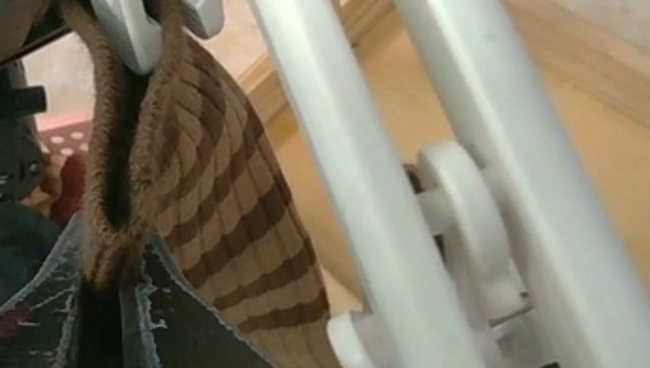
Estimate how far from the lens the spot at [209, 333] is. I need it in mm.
91 millimeters
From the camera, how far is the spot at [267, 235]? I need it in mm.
190 millimeters
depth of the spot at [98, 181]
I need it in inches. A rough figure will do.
5 inches
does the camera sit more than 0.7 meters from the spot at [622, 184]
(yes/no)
No
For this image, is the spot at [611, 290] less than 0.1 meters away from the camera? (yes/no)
Yes
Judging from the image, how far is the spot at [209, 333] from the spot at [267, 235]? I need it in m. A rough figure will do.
0.10 meters
